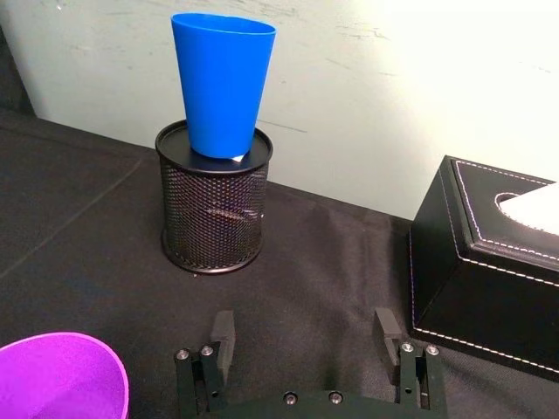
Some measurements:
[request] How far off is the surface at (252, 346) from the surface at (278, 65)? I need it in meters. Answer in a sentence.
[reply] The actual distance between the surface at (278, 65) and the surface at (252, 346) is close to 0.488m.
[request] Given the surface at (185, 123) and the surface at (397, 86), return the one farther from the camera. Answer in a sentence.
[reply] Measured from the camera, the farther of the surface at (185, 123) and the surface at (397, 86) is the surface at (397, 86).
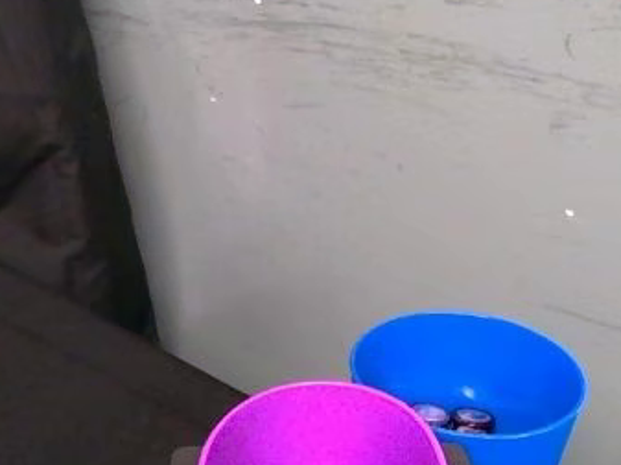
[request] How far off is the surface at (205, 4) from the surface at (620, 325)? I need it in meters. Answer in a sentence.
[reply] The actual distance between the surface at (620, 325) and the surface at (205, 4) is close to 0.492m.
